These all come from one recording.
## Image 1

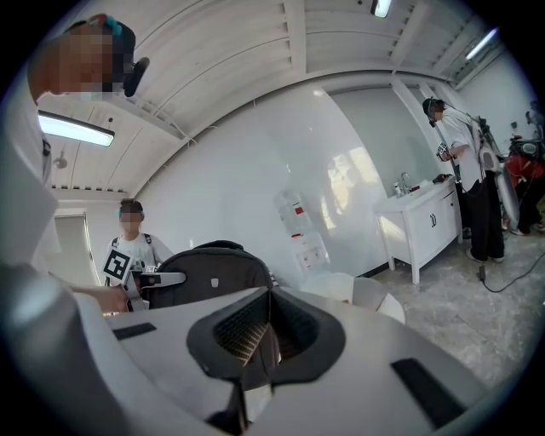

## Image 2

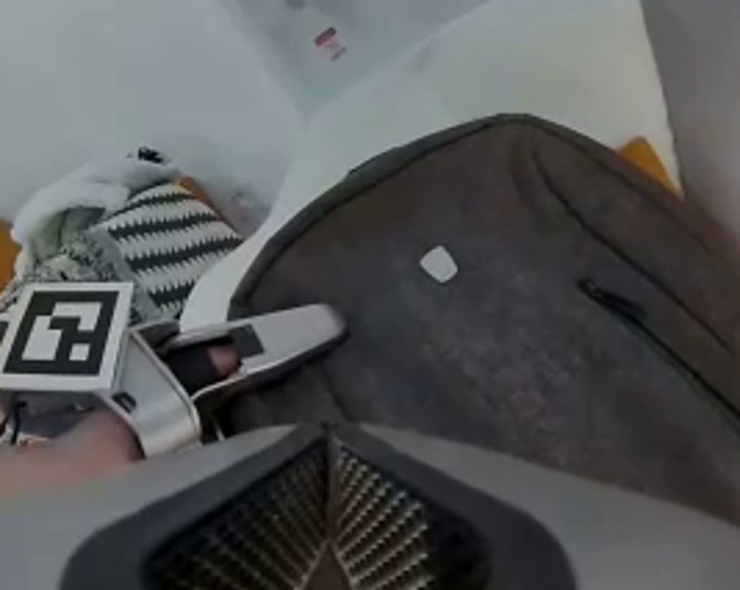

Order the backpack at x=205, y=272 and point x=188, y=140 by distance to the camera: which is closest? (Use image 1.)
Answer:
The backpack at x=205, y=272.
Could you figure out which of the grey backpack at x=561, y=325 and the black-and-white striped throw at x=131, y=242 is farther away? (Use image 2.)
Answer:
The black-and-white striped throw.
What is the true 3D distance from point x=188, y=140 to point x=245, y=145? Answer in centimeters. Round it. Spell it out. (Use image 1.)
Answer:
Ninety-three centimetres.
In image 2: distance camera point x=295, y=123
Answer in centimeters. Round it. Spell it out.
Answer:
Eighty-six centimetres.
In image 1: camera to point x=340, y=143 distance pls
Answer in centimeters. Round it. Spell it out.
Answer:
One hundred twenty-seven centimetres.
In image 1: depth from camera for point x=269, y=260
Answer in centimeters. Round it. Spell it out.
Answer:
One hundred forty-nine centimetres.
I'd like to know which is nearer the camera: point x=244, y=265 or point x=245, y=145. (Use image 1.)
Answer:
Point x=244, y=265.
